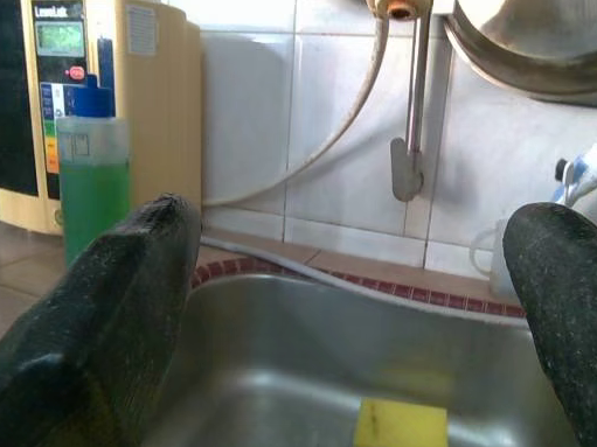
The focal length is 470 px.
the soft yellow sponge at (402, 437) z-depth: 49.3 cm
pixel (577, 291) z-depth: 7.3 cm
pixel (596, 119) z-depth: 47.6 cm
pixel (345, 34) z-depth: 55.4 cm
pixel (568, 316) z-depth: 7.6 cm
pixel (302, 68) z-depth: 58.3 cm
